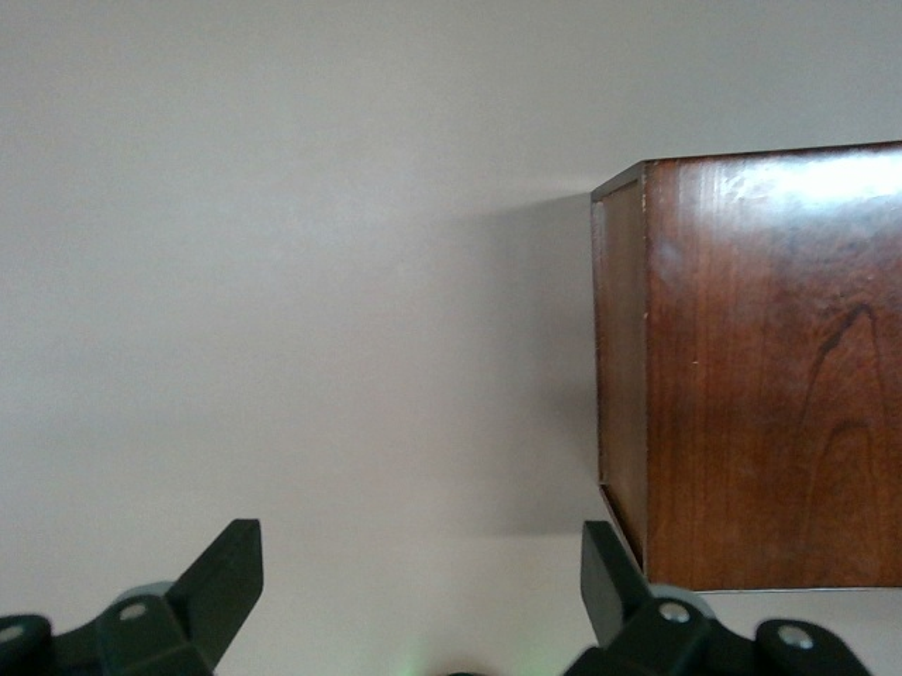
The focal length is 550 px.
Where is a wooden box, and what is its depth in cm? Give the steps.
Position in the image: (750, 268)
Opposite edges: (746, 154), (754, 587)
Apparent size = √((754 - 746)² + (587 - 154)²) = 433 px
Physical size ≈ 33.9 cm
Distance = focal length · physical size / apparent size = 550 · 33.9 / 433 = 43.1 cm
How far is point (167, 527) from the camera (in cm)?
70.1
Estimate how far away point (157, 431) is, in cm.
68.2
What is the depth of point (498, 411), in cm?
64.8
